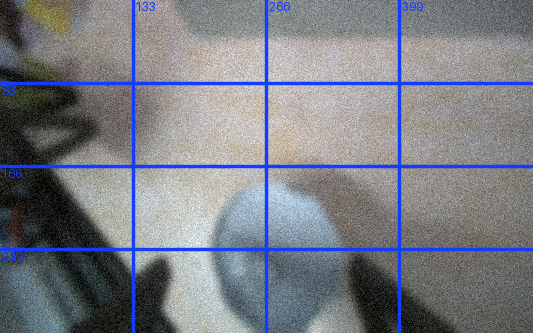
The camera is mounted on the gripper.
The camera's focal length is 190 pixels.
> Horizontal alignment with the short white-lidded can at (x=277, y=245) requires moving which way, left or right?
Right
